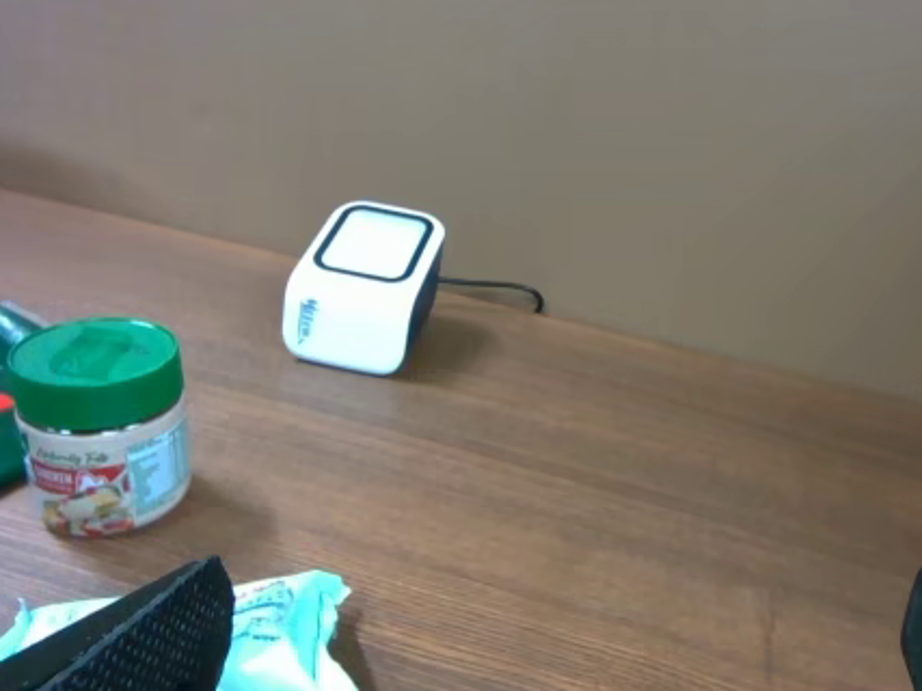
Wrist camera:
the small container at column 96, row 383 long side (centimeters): 9.8
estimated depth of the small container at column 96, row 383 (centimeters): 29.2
